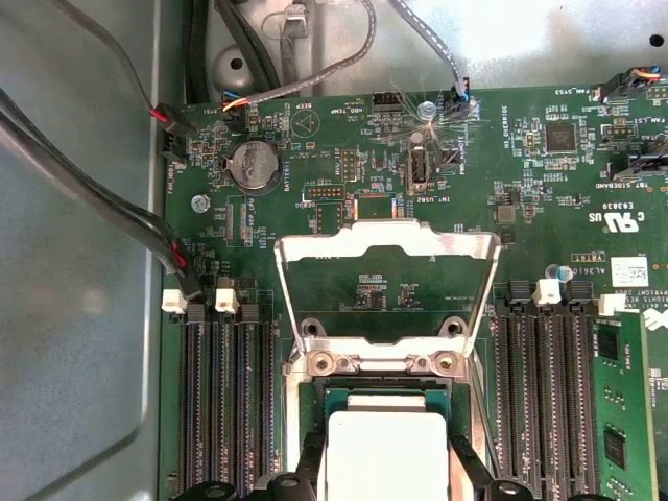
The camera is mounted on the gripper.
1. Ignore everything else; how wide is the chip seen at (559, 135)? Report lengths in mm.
Maybe 11 mm.
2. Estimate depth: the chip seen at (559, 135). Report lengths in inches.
About 6.4 in from the camera.
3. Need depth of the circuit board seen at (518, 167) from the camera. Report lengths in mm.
163 mm from the camera.
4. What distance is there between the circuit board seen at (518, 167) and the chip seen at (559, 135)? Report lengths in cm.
I'd say 2.1 cm.
